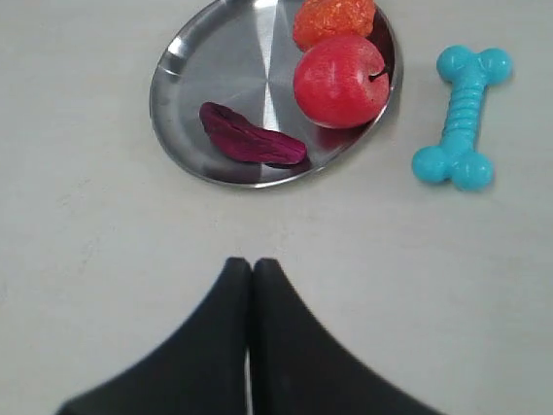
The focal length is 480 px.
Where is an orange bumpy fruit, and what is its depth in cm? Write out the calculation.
Position in the image: (334, 12)
Opposite edges: (295, 22), (374, 4)
Size in the image = √((374 - 295)² + (22 - 4)²) = 81 px
Physical size ≈ 7.4 cm
Depth = focal length · physical size / size in the image = 480 · 7.4 / 81 = 43.9 cm
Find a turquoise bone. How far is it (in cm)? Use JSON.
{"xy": [463, 119], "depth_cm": 39.6}
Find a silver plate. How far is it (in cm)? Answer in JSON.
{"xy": [224, 56], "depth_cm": 53.4}
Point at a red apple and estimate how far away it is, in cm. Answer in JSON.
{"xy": [340, 83], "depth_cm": 38.8}
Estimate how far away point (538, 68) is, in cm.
42.0
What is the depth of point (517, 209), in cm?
37.4
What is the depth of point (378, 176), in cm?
42.0
